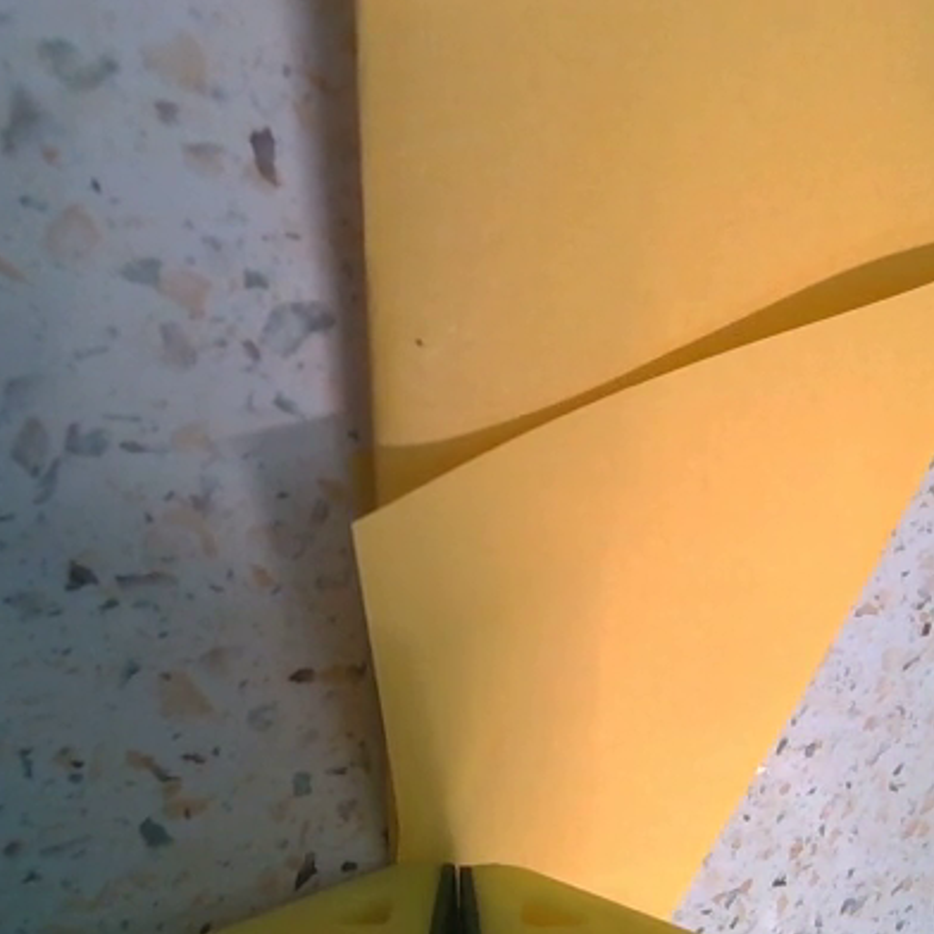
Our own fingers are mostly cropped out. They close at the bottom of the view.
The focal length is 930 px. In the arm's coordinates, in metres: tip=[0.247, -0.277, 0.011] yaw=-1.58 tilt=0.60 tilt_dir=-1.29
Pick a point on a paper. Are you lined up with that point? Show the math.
Paper: pixel (706, 251)
Going straight down, the gripper lands at: (444, 895)
Offset right in the image ≈ 0.027 m
Offset up in the image ≈ 0.062 m
Image right, in the arm's axes = (cos(yaw), sin(yaw)) = (cos(-1.58), sin(-1.58)) = (-0.009, -1.000)
Image up, in the arm's axes = (-sin(yaw), cos(yaw)) = (1.000, -0.009)
Move = offset right × image right + offset up × image up = 0.027 × (-0.009, -1.000) + 0.062 × (1.000, -0.009) = (0.062, -0.028) m
New position = tip + move = (0.247, -0.277) + (0.062, -0.028) = (0.309, -0.305) m
Distance to move = √(0.062² + (-0.028)²) = 0.068 m
Lined up (within 0.02 m)? 0.068 ≥ 0.02, so no
